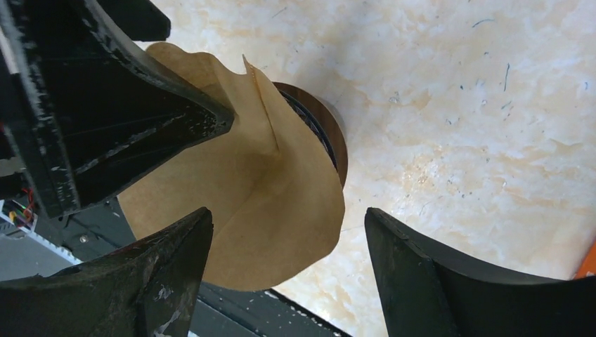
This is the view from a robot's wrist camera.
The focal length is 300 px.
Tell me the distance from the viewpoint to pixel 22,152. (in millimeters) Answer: 83 millimeters
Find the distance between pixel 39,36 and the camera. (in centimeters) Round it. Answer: 7 centimeters
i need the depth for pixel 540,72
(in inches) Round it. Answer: 11 inches
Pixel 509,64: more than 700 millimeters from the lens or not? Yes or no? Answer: no
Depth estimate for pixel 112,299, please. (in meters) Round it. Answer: 0.07 meters
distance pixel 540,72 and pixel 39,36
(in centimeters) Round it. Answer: 35 centimeters
